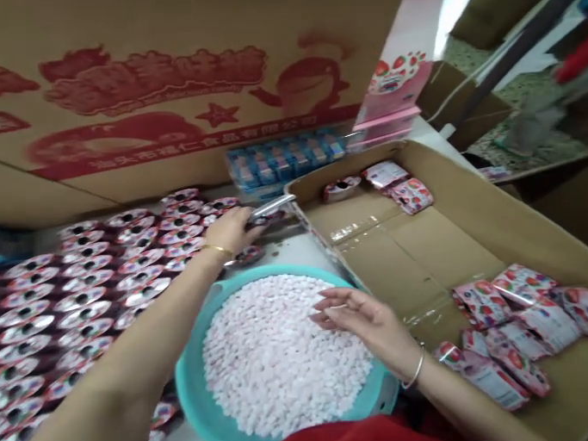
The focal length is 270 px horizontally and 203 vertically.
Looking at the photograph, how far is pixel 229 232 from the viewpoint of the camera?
1.464 ft

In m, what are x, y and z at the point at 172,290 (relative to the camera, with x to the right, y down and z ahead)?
(-0.151, 0.113, 0.364)

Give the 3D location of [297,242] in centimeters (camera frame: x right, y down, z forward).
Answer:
(0.8, 6.0, 60.6)

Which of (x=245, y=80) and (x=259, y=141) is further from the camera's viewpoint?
(x=259, y=141)

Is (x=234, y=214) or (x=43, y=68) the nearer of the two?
(x=43, y=68)

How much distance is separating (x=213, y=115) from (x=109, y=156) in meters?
0.198

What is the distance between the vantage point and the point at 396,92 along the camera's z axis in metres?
0.509

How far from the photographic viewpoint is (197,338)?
475mm

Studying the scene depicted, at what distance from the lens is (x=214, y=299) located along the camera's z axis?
0.478 meters

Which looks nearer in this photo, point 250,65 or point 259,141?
point 250,65

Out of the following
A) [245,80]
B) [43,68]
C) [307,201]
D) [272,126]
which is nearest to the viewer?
[43,68]

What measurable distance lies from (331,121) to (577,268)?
0.530 metres

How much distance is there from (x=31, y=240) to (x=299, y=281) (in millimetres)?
664

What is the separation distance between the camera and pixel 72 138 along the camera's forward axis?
353 millimetres

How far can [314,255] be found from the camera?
23.02 inches

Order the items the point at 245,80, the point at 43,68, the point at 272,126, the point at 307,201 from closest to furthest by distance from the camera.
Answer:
1. the point at 43,68
2. the point at 245,80
3. the point at 272,126
4. the point at 307,201

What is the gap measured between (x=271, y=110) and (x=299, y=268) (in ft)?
1.162

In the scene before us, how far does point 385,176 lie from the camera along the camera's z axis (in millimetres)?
570

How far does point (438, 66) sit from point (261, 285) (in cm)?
131.7

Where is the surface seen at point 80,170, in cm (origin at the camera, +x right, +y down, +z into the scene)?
(-35.8, -11.1, 44.4)

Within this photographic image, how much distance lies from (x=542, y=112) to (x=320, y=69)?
4.314 feet

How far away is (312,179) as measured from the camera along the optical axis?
559 millimetres

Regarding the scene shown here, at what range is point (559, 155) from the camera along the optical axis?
1346 mm
